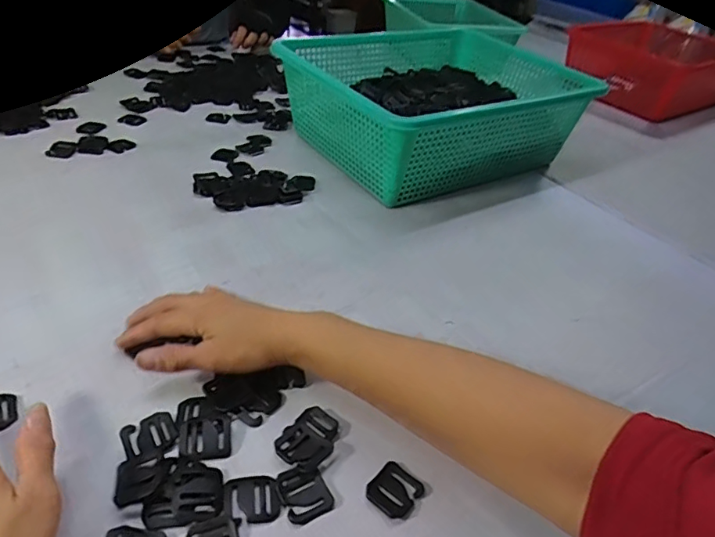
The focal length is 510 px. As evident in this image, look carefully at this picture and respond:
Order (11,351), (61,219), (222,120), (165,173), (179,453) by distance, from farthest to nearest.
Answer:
(222,120), (165,173), (61,219), (11,351), (179,453)

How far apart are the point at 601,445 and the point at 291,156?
0.56 meters

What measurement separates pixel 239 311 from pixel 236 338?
0.92 inches

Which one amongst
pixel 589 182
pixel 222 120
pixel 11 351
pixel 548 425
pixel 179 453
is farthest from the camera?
pixel 589 182

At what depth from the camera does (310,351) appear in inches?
14.01

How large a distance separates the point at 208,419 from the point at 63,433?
0.319 ft

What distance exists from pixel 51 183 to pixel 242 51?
1.897ft

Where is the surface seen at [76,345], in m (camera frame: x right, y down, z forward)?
(-0.228, 0.062, 0.415)

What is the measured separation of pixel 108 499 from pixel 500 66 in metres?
0.80

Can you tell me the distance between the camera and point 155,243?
528 mm

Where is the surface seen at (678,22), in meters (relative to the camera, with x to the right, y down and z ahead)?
(0.716, -0.549, 1.142)

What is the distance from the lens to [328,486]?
13.31 inches

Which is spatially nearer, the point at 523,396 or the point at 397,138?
the point at 523,396

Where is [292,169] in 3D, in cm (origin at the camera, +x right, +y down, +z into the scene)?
(-8.6, -13.2, 68.1)

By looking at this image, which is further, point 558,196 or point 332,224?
point 558,196

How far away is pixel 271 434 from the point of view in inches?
14.28

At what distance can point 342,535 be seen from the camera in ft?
1.03

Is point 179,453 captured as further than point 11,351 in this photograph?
No

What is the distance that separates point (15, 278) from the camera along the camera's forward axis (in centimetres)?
46.8

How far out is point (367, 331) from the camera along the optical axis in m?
0.36

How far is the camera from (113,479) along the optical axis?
12.87 inches

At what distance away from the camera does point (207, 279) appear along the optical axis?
0.49m

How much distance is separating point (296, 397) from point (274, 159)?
1.312 feet
